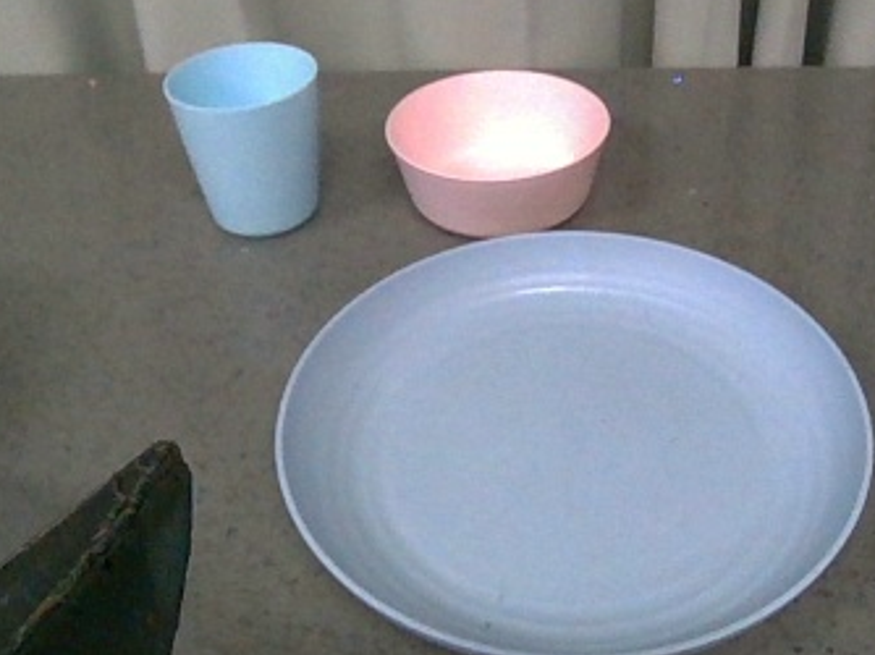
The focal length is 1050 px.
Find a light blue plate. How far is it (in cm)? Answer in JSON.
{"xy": [572, 441], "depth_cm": 40.9}
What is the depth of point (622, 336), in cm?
45.9
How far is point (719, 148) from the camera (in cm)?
61.3
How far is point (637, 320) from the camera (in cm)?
46.6
